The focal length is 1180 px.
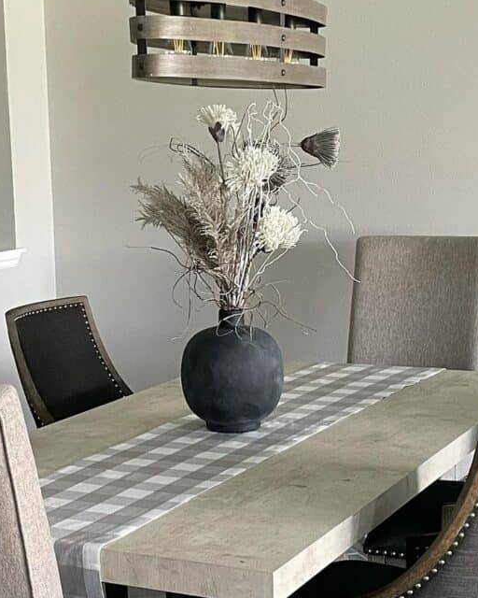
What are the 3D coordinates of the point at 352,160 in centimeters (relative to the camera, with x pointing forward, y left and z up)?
(430, -41, 50)

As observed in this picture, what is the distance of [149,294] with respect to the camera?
4.76m

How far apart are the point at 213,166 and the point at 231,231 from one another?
15cm

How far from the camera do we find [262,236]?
2609mm

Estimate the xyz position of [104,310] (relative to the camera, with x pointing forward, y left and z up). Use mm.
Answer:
(4855, 556, -48)

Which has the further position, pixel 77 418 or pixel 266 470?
pixel 77 418

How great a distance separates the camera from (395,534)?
2969mm

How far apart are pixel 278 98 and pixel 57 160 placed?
1034mm

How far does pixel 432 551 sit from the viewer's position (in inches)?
81.7

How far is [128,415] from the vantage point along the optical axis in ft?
10.0

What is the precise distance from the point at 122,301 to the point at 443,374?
5.60 feet

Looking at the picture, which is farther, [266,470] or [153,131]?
[153,131]

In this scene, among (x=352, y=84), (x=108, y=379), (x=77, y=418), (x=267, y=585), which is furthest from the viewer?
(x=352, y=84)

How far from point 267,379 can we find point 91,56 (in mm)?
2366

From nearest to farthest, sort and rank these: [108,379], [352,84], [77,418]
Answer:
[77,418] < [108,379] < [352,84]

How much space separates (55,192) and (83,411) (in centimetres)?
161

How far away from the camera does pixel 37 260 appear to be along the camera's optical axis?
15.8 feet

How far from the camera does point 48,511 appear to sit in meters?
2.25

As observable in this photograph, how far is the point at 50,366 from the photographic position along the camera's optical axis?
3514 mm

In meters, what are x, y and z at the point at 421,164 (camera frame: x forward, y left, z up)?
(4.20, -0.64, 0.47)

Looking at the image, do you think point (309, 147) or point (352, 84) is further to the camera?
point (352, 84)

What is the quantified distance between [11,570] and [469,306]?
2380 mm

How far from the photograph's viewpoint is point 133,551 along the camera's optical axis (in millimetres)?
2009
